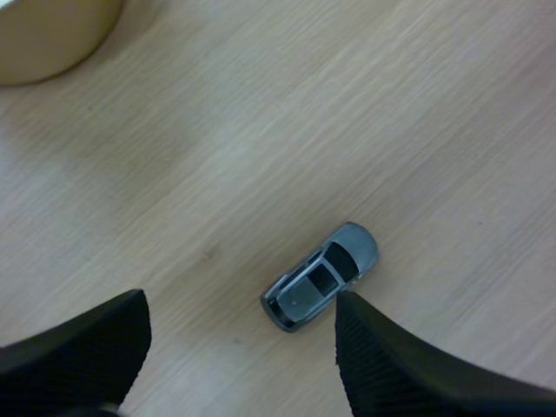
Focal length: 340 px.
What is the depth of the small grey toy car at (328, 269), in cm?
17.3
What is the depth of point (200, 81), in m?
0.202
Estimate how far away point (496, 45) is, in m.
0.209
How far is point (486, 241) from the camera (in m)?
0.190
